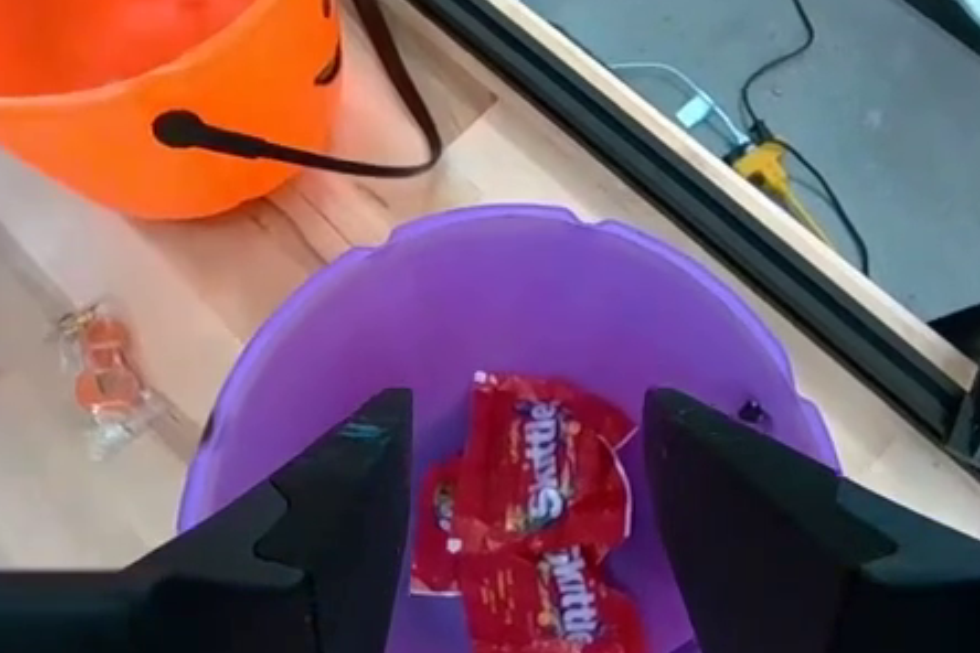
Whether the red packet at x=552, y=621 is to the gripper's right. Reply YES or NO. YES.
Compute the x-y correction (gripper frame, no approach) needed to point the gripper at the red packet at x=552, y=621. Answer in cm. 1.8 cm to the right and 15.4 cm down.
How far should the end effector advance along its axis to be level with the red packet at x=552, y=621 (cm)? 11.7 cm.
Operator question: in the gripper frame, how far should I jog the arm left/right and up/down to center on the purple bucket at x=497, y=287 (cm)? 0.4 cm to the left and 2.4 cm down.
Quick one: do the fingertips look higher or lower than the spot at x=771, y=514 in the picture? Higher.
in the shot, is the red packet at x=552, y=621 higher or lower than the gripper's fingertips Lower.
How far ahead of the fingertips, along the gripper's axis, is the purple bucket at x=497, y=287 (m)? 0.132 m.
